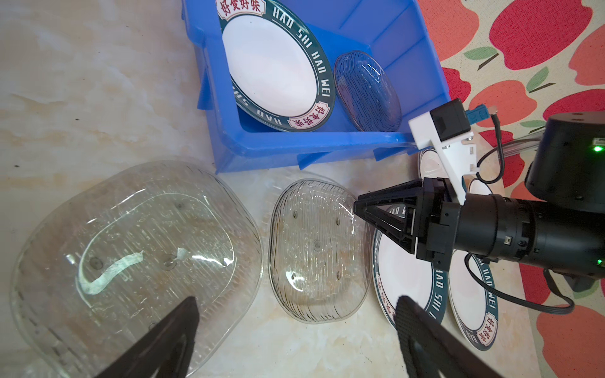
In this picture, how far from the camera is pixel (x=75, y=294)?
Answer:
147 millimetres
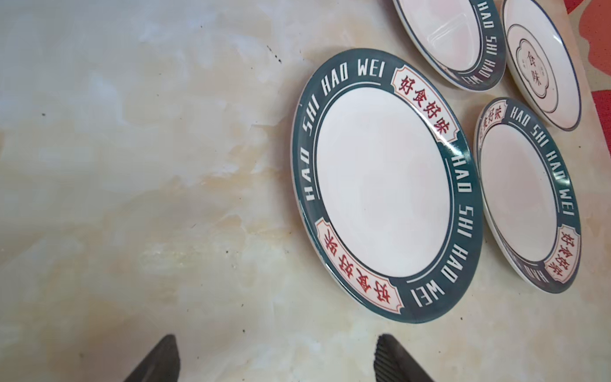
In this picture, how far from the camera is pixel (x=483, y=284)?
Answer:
272 millimetres
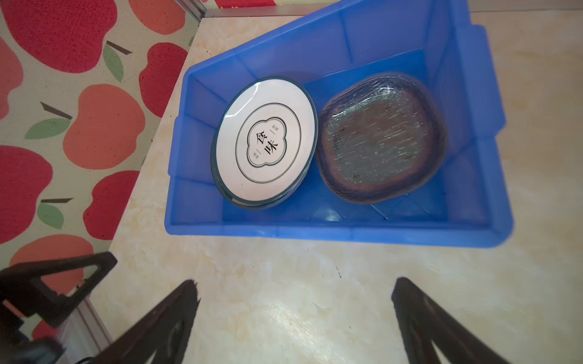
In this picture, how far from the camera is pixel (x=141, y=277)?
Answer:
427 millimetres
